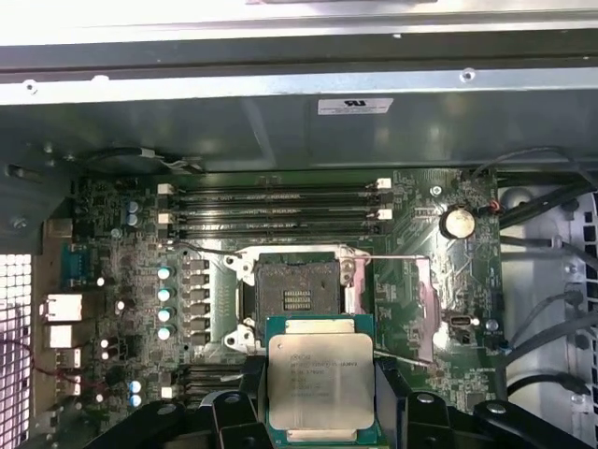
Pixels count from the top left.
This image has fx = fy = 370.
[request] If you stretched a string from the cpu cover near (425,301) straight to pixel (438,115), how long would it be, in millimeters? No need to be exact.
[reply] 141
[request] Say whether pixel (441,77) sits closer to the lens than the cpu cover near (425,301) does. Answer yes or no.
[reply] Yes.
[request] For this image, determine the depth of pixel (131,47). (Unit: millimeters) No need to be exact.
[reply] 117
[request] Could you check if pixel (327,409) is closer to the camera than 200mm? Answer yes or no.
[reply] Yes.
